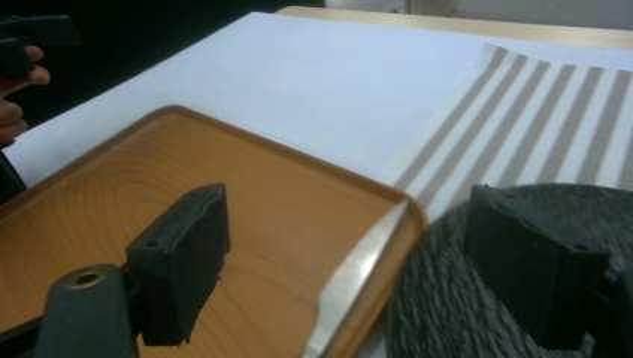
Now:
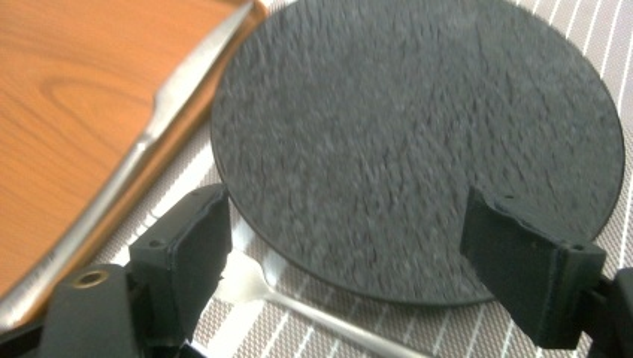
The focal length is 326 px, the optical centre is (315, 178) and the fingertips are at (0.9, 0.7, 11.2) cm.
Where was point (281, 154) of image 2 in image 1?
out of view
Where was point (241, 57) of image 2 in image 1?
[409, 273]
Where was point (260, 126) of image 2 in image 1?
out of view
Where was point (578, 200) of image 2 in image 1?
out of view
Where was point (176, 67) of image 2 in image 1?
[338, 268]
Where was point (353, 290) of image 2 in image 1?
out of view
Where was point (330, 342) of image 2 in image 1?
out of view
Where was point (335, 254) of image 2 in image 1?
out of view
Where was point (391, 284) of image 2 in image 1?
out of view
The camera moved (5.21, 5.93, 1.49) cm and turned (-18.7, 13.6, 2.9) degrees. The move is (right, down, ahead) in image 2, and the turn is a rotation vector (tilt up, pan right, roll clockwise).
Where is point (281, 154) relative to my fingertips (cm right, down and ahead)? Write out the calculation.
In image 1: out of view, so can't triangulate
Estimated depth: about 17.0 cm
Right of the camera = (x - centre x) * depth / focal length = (281 - 315) * 17.0 / 326 = -1.8 cm
Down from the camera = (y - centre y) * depth / focal length = (154 - 178) * 17.0 / 326 = -1.3 cm
From the fingertips = (right, down, depth) - fingertips = (-1.8, -1.3, 17.0) - (0.9, 0.7, 11.2) = (-2.7, -2.0, 5.8) cm
Would the fingertips close on that exact spot? no
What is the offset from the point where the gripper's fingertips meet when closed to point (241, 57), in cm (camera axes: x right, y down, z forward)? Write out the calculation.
In image 1: (409, 273)
Lens distortion: small
With the camera's turn undone = (409, 273) rotated by (18.7, -13.6, -2.9) degrees = (328, 160)
Parallax in y = 160 - 57 = 103 px
Pixels from centre = 160 - 178 = -18 px
Depth = (focal length * move down - pixels from centre * move ahead) / parallax = (326 * 5.93 - (-18) * 1.49) / 103 = (1933.18 - (-26.82)) / 103 = 1960 / 103 = 19.0 cm
Right of the camera = (x - centre x) * depth / focal length = (241 - 315) * 19.0 / 326 = -4.3 cm
Down from the camera = (y - centre y) * depth / focal length = (57 - 178) * 19.0 / 326 = -7.1 cm
From the fingertips = (right, down, depth) - fingertips = (-4.3, -7.1, 19.0) - (0.9, 0.7, 11.2) = (-5.2, -7.8, 7.8) cm
Would the fingertips close on that exact spot? no
